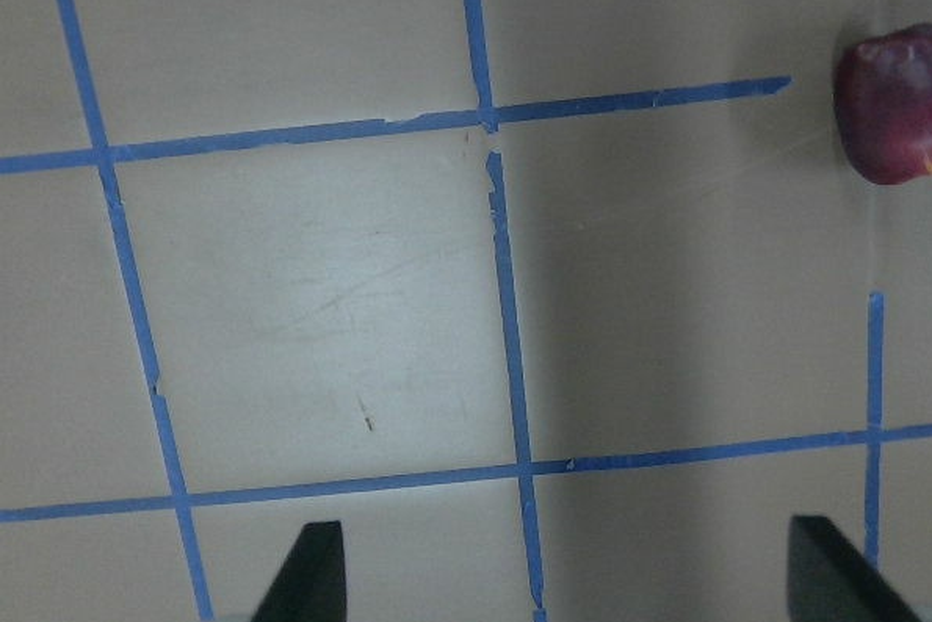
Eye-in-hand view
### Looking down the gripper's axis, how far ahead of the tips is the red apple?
24.3cm

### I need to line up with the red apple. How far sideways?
right: 20.1cm

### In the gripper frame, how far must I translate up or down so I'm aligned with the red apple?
up: 12.6cm

